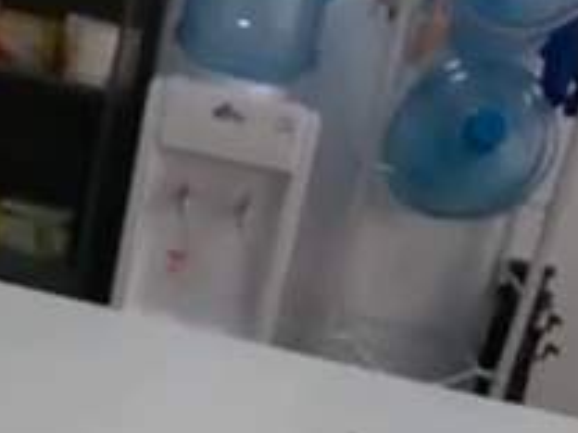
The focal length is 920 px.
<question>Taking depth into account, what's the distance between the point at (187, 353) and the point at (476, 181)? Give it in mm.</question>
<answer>That's roughly 966 millimeters.</answer>
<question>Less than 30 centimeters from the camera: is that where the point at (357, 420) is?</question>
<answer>no</answer>
